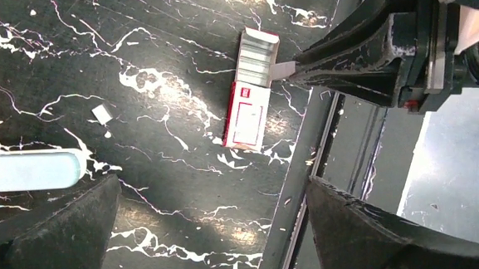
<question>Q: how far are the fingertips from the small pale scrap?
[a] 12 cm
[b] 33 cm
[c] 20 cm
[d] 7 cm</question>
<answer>c</answer>
